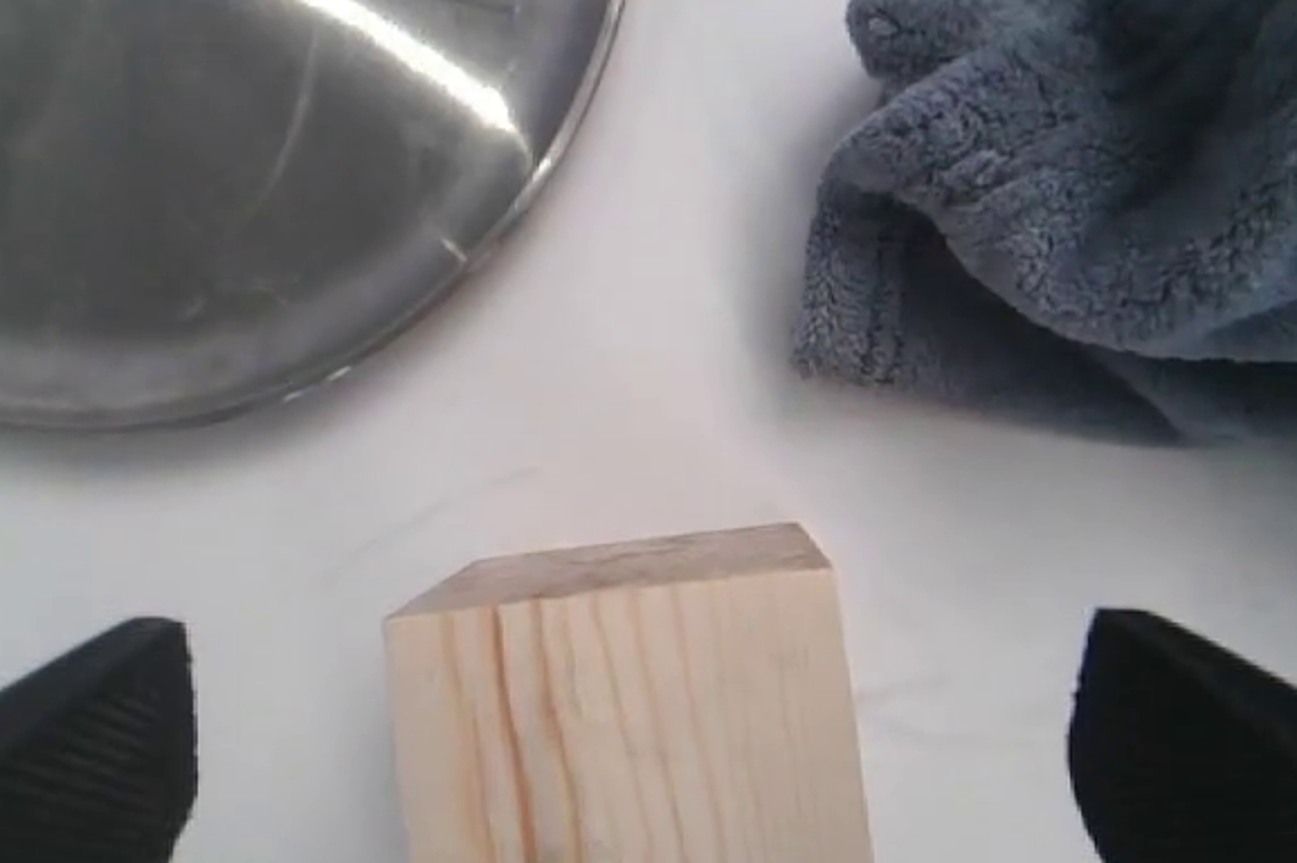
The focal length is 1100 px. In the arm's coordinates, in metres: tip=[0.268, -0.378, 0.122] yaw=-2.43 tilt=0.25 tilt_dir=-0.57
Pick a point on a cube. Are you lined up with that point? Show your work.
Cube: pixel (644, 832)
Where the gripper would land: (667, 583)
Offset right in the image ≈ -0.003 m
Offset up in the image ≈ -0.040 m
Image right, in the arm's axes = (cos(yaw), sin(yaw)) = (cos(-2.43), sin(-2.43)) = (-0.757, -0.653)
Image up, in the arm's axes = (-sin(yaw), cos(yaw)) = (0.653, -0.757)
Move = offset right × image right + offset up × image up = -0.003 × (-0.757, -0.653) + (-0.040) × (0.653, -0.757) = (-0.024, 0.032) m
Target = tip + move = (0.268, -0.378) + (-0.024, 0.032) = (0.244, -0.346) m
Length of the move = √((-0.024)² + 0.032²) = 0.040 m
Lined up (within 0.02 m)? 0.040 ≥ 0.02, so no
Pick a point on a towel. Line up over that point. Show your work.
Towel: pixel (1104, 178)
Where the gripper would land: (667, 583)
Offset right in the image ≈ 0.075 m
Offset up in the image ≈ 0.069 m
Image right, in the arm's axes = (cos(yaw), sin(yaw)) = (cos(-2.43), sin(-2.43)) = (-0.757, -0.653)
Image up, in the arm's axes = (-sin(yaw), cos(yaw)) = (0.653, -0.757)
Move = offset right × image right + offset up × image up = 0.075 × (-0.757, -0.653) + 0.069 × (0.653, -0.757) = (-0.012, -0.101) m
Target = tip + move = (0.268, -0.378) + (-0.012, -0.101) = (0.256, -0.479) m
Length of the move = √((-0.012)² + (-0.101)²) = 0.102 m
Lined up before the move (within 0.02 m)? 0.102 ≥ 0.02, so no
